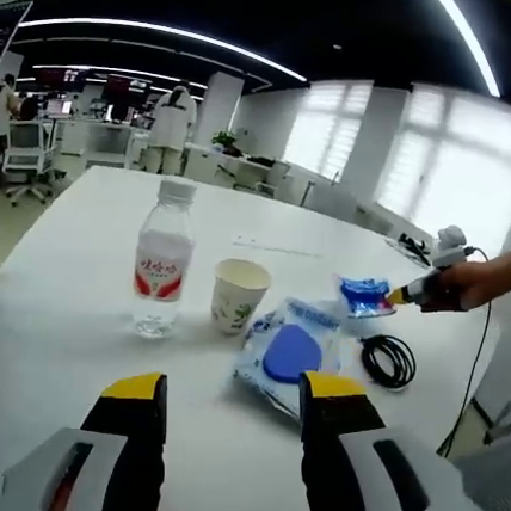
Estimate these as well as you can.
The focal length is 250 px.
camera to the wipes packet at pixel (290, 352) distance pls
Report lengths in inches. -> 12.2 inches
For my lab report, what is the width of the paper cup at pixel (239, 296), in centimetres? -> 5.8 centimetres
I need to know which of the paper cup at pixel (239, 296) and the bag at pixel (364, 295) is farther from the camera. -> the bag
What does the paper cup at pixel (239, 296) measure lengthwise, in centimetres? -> 9.6 centimetres
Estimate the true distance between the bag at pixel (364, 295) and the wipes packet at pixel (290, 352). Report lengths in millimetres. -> 208 millimetres
